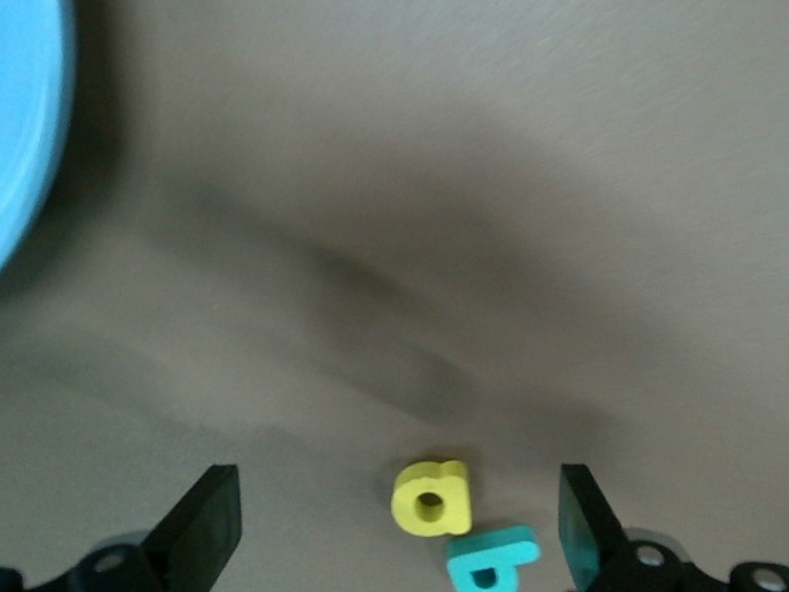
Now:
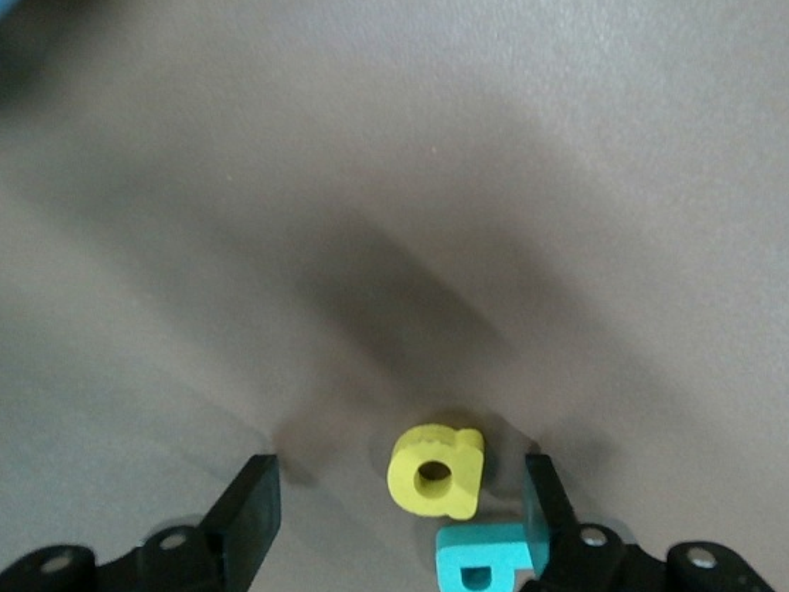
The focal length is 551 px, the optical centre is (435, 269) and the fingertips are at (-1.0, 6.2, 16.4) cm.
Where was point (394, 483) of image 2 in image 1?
[398, 513]
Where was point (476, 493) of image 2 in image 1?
[467, 512]
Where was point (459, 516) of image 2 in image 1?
[458, 531]
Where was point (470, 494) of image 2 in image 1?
[462, 514]
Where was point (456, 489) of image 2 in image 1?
[450, 511]
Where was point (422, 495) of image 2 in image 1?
[423, 520]
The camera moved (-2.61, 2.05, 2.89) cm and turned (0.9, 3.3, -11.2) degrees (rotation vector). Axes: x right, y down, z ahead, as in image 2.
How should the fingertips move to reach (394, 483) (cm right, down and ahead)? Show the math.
Match in image 1: (398, 513)
Lens distortion: small
With the camera's turn undone = (398, 513) rotated by (-0.9, -3.3, 11.2) degrees = (317, 510)
Shift in x = 317 - 394 = -77 px
Pixels from centre = 317 - 435 = -118 px
Depth = (focal length * move right - pixels from centre * move ahead) / shift = (551 * (-2.61) - (-118) * 2.89) / (-77) = (-1438.11 - (-341.02)) / (-77) = -1097.09 / (-77) = 14.2 cm
Right of the camera = (x - centre x) * depth / focal length = (394 - 435) * 14.2 / 551 = -1.1 cm
Down from the camera = (y - centre y) * depth / focal length = (483 - 269) * 14.2 / 551 = 5.5 cm
From the fingertips = (right, down, depth) - fingertips = (-1.1, 5.5, 14.2) - (-1.0, 6.2, 16.4) = (-0.1, -0.7, -2.2) cm
If I closed now, would that point be between the fingertips? yes
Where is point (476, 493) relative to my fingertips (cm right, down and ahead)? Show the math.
Match in image 1: (467, 512)
Lens distortion: small
With the camera's turn undone = (467, 512) rotated by (-0.9, -3.3, 11.2) degrees = (387, 521)
Shift in x = 387 - 476 = -89 px
Pixels from centre = 387 - 435 = -48 px
Depth = (focal length * move right - pixels from centre * move ahead) / shift = (551 * (-2.61) - (-48) * 2.89) / (-89) = (-1438.11 - (-138.72)) / (-89) = -1299.39 / (-89) = 14.6 cm
Right of the camera = (x - centre x) * depth / focal length = (476 - 435) * 14.6 / 551 = 1.1 cm
Down from the camera = (y - centre y) * depth / focal length = (493 - 269) * 14.6 / 551 = 5.9 cm
From the fingertips = (right, down, depth) - fingertips = (1.1, 5.9, 14.6) - (-1.0, 6.2, 16.4) = (2.1, -0.3, -1.8) cm
If I closed now, would that point be between the fingertips? maybe
